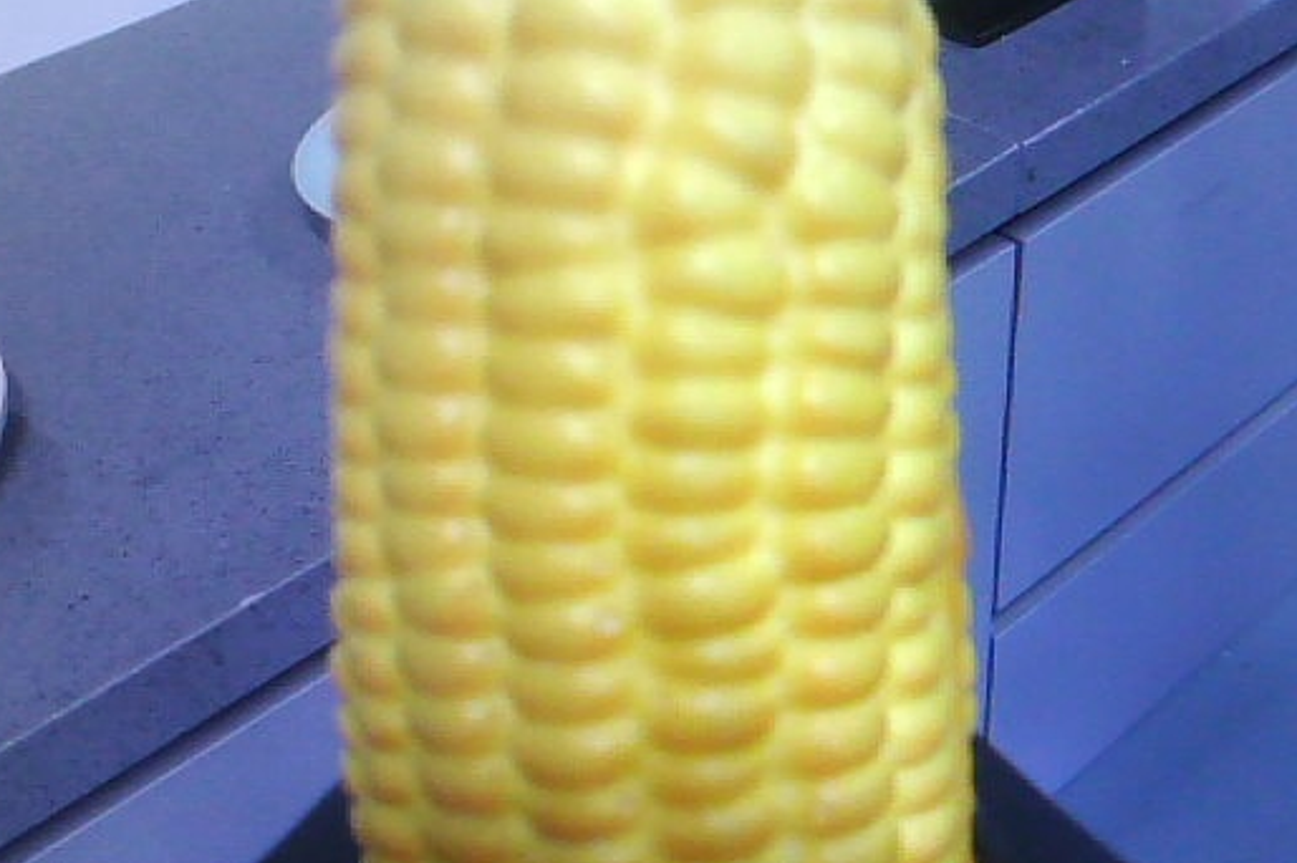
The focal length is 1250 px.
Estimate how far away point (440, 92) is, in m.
0.074
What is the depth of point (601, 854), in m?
0.078
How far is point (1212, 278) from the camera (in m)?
0.834
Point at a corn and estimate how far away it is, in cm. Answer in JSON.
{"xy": [657, 662], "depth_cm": 7.6}
